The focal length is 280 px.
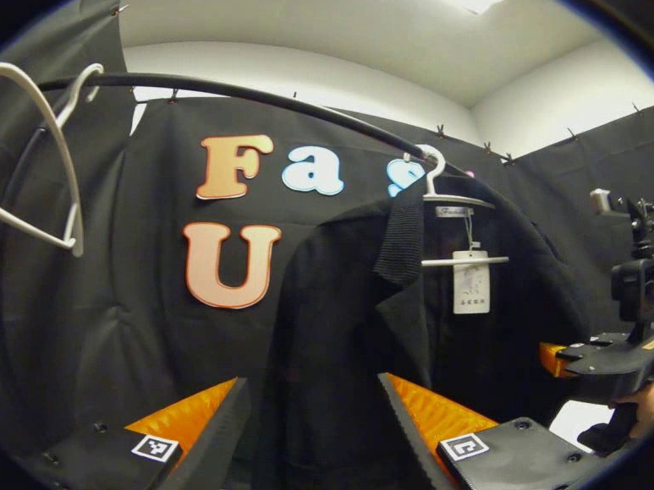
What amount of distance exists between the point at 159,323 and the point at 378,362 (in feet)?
2.560

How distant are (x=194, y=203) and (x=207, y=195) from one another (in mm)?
54

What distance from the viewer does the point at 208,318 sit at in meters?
0.752

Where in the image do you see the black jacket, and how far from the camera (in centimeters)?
(356, 329), 28.3 centimeters

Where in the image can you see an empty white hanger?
(17, 161)

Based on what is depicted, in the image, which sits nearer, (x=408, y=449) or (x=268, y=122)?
(x=408, y=449)

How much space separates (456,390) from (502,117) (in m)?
2.532

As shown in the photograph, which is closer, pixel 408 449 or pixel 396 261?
pixel 408 449

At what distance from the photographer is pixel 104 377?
1.697 ft

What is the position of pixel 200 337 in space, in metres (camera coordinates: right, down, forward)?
(-0.395, 0.329, 0.739)

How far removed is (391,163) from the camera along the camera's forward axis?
1026 mm

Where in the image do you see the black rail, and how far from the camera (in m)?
[245,91], 0.227 m

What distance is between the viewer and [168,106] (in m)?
0.826

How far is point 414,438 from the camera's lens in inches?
2.87

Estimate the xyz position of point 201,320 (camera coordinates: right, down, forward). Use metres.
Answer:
(-0.389, 0.266, 0.749)

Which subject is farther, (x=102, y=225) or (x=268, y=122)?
(x=268, y=122)

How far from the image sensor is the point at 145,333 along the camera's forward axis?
69.9 centimetres

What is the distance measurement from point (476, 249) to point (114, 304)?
96.1cm

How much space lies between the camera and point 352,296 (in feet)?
0.960

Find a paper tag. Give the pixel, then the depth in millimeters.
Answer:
[472, 280], 290 millimeters

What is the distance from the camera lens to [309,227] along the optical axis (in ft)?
2.826
